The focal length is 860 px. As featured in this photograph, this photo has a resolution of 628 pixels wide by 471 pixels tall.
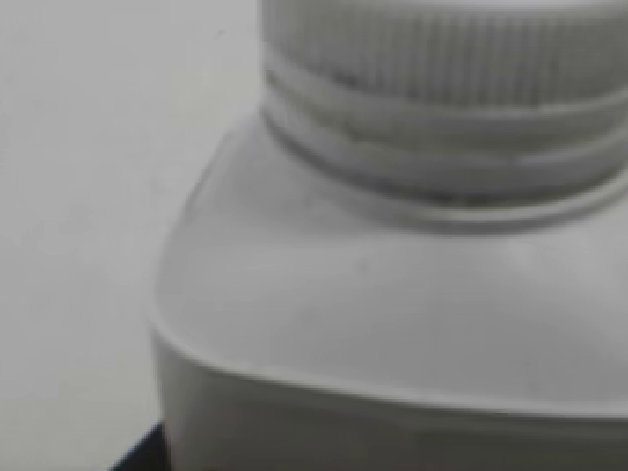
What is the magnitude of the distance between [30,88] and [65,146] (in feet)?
0.155

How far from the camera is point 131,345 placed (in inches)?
9.14

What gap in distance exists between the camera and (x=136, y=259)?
26.1cm

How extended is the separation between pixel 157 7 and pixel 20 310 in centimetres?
20.8

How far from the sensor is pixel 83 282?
0.252 metres

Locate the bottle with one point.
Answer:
(431, 368)

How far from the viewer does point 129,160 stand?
30.2 centimetres

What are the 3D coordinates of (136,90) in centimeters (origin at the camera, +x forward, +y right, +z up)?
(34.3, -6.9, 5.7)

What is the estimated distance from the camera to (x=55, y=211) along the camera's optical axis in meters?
0.278

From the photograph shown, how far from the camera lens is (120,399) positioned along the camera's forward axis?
0.217m

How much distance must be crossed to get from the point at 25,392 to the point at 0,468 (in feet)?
0.074

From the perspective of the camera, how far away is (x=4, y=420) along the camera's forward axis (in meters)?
0.212

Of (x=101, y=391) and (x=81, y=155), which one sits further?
(x=81, y=155)

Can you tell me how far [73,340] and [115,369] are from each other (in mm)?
17

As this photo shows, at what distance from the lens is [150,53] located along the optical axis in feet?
1.213

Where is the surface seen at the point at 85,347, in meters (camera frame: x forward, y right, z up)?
(0.232, -0.058, -0.028)
